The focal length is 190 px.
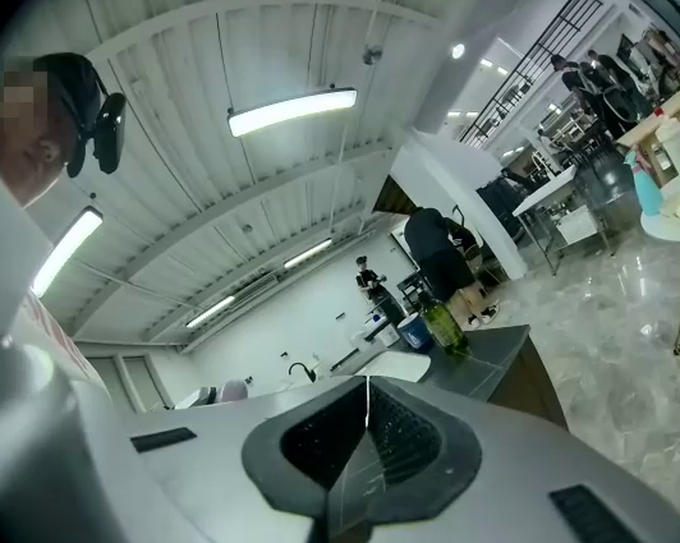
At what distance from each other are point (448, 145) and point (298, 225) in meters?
3.553

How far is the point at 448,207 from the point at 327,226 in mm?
2330

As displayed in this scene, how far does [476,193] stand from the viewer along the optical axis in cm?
202.3

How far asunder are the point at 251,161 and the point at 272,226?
1.402 m

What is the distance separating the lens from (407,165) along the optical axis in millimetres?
2871

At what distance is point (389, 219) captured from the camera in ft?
16.191

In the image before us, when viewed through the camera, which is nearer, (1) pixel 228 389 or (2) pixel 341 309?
(1) pixel 228 389

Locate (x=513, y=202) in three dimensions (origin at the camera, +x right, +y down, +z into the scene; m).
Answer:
(2.793, -1.188, 2.335)

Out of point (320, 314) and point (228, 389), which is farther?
point (320, 314)

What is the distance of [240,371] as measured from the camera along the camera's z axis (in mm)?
3950

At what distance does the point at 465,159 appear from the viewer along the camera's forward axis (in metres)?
3.250

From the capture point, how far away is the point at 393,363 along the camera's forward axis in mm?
564

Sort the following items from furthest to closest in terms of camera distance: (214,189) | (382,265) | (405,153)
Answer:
1. (382,265)
2. (405,153)
3. (214,189)

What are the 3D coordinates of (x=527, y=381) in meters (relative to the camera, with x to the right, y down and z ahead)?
(0.312, 0.188, 0.207)

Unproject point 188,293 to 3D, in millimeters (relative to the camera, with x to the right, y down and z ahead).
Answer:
(-2773, 366, 3120)

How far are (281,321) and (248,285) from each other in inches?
42.83

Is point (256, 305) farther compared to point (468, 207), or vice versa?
point (256, 305)

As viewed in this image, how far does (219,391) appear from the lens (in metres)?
0.186

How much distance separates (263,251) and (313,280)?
53.75 inches

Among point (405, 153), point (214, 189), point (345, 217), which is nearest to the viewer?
point (214, 189)

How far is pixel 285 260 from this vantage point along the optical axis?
424.1cm

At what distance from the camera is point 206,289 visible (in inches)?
133.17

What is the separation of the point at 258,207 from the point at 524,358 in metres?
3.006
